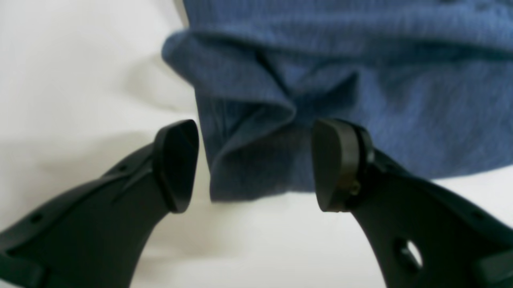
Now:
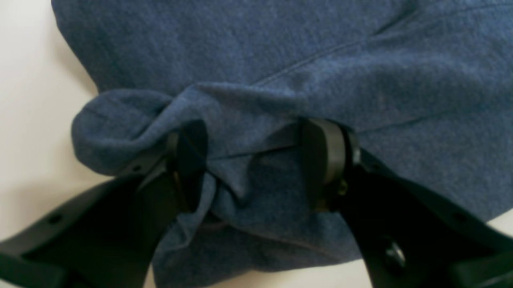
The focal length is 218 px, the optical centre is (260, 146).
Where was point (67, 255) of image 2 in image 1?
on the gripper
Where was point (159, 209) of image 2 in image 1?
on the gripper
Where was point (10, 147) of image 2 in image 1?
hidden
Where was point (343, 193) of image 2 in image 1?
on the gripper
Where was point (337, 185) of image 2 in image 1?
on the gripper
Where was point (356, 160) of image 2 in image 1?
on the gripper
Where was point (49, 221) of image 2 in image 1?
on the gripper
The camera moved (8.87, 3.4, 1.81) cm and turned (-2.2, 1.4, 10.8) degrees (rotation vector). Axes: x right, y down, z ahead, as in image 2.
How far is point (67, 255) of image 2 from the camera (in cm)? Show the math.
In image 1: it moves with the camera, so can't triangulate
Depth ~ 5.0 cm
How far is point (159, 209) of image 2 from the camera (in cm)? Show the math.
In image 1: it moves with the camera, so can't triangulate
Depth ~ 8.0 cm
